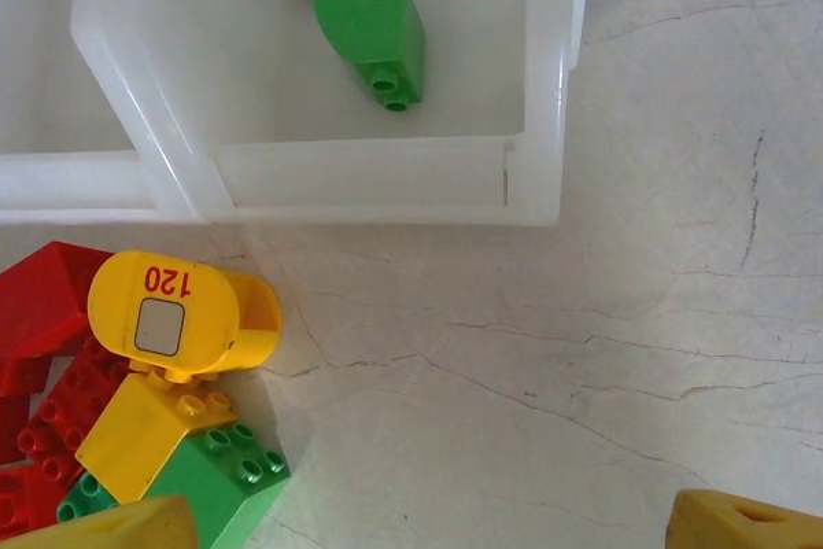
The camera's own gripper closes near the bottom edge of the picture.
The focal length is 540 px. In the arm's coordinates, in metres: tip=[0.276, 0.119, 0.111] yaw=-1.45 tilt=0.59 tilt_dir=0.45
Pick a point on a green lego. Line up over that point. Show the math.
Green lego: at (375, 29)
Spot straight below the gripper: (489, 445)
Offset right in the picture ≈ -0.030 m
Offset up in the picture ≈ 0.136 m
Picture right, in the arm's axes = (cos(yaw), sin(yaw)) = (cos(-1.45), sin(-1.45)) = (0.121, -0.993)
Picture up, in the arm's axes = (-sin(yaw), cos(yaw)) = (0.993, 0.121)
Move = offset right × picture right + offset up × picture up = -0.030 × (0.121, -0.993) + 0.136 × (0.993, 0.121) = (0.131, 0.046) m
Target = tip + move = (0.276, 0.119) + (0.131, 0.046) = (0.407, 0.165) m
Distance to move = √(0.131² + 0.046²) = 0.139 m
Already lined up (within 0.02 m)? 0.139 ≥ 0.02, so no
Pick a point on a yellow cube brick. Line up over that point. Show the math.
Yellow cube brick: at (151, 413)
Spot straight below the gripper: (489, 445)
Offset right in the picture ≈ -0.115 m
Offset up in the picture ≈ 0.013 m
Picture right, in the arm's axes = (cos(yaw), sin(yaw)) = (cos(-1.45), sin(-1.45)) = (0.121, -0.993)
Picture up, in the arm's axes = (-sin(yaw), cos(yaw)) = (0.993, 0.121)
Move = offset right × picture right + offset up × picture up = -0.115 × (0.121, -0.993) + 0.013 × (0.993, 0.121) = (-0.001, 0.116) m
Target = tip + move = (0.276, 0.119) + (-0.001, 0.116) = (0.275, 0.235) m
Distance to move = √((-0.001)² + 0.116²) = 0.116 m
Already lined up (within 0.02 m)? 0.116 ≥ 0.02, so no
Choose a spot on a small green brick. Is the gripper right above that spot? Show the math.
Small green brick: at (88, 497)
Spot straight below the gripper: (489, 445)
Offset right in the picture ≈ -0.154 m
Offset up in the picture ≈ -0.021 m
Picture right, in the arm's axes = (cos(yaw), sin(yaw)) = (cos(-1.45), sin(-1.45)) = (0.121, -0.993)
Picture up, in the arm's axes = (-sin(yaw), cos(yaw)) = (0.993, 0.121)
Move = offset right × picture right + offset up × picture up = -0.154 × (0.121, -0.993) + (-0.021) × (0.993, 0.121) = (-0.039, 0.150) m
Target = tip + move = (0.276, 0.119) + (-0.039, 0.150) = (0.237, 0.269) m
Distance to move = √((-0.039)² + 0.150²) = 0.155 m
Lined up (within 0.02 m)? 0.155 ≥ 0.02, so no
